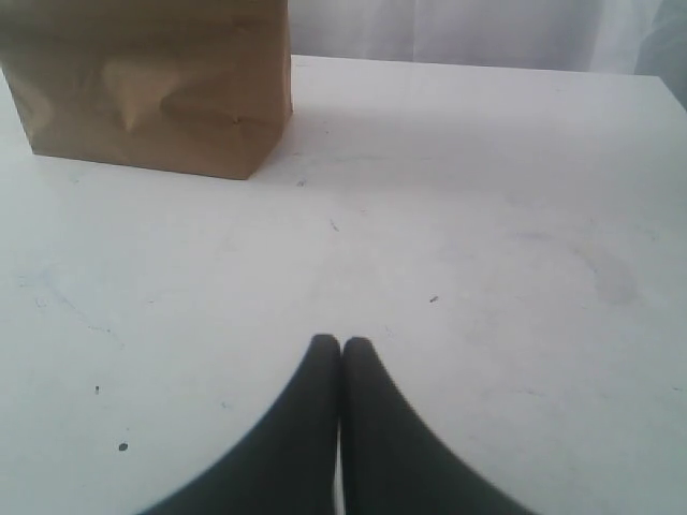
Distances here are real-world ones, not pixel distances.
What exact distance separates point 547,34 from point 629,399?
2.002 feet

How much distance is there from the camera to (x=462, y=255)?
0.392 metres

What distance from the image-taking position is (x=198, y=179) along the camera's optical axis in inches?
18.82

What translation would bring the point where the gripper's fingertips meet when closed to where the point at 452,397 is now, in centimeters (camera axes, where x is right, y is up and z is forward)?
(6.1, -5.8, 17.4)

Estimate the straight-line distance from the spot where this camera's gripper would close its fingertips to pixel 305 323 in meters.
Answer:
0.221

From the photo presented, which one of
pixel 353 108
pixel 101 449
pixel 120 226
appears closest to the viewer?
pixel 101 449

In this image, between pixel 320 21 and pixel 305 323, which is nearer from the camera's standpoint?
pixel 305 323

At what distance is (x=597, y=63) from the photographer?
766mm

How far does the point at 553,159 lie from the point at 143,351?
398mm

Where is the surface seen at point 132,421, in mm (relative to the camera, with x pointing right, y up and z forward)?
(-111, -98, 283)

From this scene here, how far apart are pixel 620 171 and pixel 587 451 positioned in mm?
308

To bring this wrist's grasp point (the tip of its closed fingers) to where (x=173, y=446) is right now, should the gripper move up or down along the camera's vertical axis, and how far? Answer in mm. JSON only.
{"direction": "down", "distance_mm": 75}

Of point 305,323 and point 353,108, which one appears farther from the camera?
point 353,108

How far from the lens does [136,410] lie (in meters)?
0.288

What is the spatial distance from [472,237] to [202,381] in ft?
0.740

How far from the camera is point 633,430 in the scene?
27.9 cm

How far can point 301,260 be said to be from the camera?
0.390 metres

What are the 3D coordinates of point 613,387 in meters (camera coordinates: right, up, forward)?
(0.152, -0.085, 0.300)

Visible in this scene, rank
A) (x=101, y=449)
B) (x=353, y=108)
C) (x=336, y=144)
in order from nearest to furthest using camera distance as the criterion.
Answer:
(x=101, y=449)
(x=336, y=144)
(x=353, y=108)

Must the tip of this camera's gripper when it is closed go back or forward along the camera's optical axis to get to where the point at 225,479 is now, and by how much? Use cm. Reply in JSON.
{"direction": "back", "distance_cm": 5.5}

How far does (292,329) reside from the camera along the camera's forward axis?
0.334m

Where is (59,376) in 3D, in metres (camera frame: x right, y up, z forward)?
(-0.162, -0.080, 0.305)

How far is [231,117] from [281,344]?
0.219 m

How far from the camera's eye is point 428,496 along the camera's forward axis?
63 mm

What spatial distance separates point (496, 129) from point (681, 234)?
0.209m

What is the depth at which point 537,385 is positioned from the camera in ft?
0.987

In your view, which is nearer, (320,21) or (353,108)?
(353,108)
